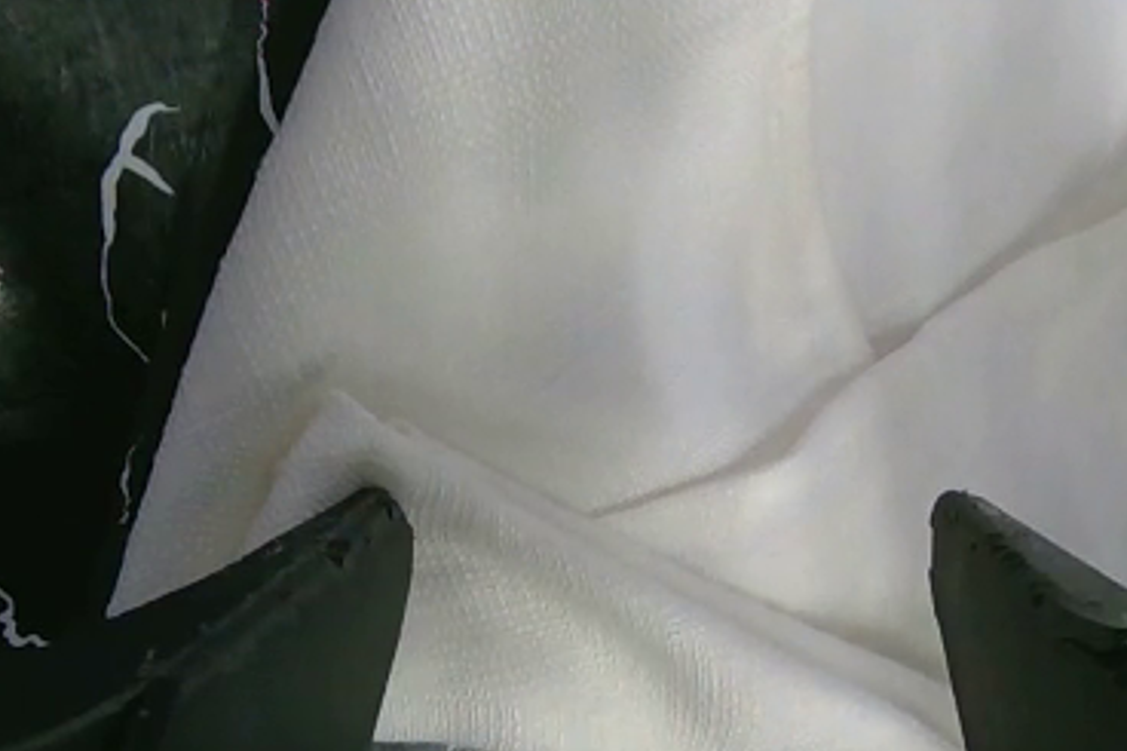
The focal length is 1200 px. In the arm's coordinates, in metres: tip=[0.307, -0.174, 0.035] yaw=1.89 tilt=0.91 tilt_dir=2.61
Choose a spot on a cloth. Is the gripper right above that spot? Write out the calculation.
Cloth: pixel (813, 84)
Where the gripper would land: (523, 457)
Error right in the picture ≈ 0.060 m
Error up in the picture ≈ 0.048 m
Picture right, in the arm's axes = (cos(yaw), sin(yaw)) = (cos(1.89), sin(1.89)) = (-0.314, 0.949)
Picture up, in the arm's axes = (-sin(yaw), cos(yaw)) = (-0.949, -0.314)
Move = error right × picture right + error up × picture up = 0.060 × (-0.314, 0.949) + 0.048 × (-0.949, -0.314) = (-0.064, 0.042) m
Target = tip + move = (0.307, -0.174) + (-0.064, 0.042) = (0.243, -0.132) m
Distance to move = √((-0.064)² + 0.042²) = 0.077 m
Lined up (within 0.02 m)? 0.077 ≥ 0.02, so no
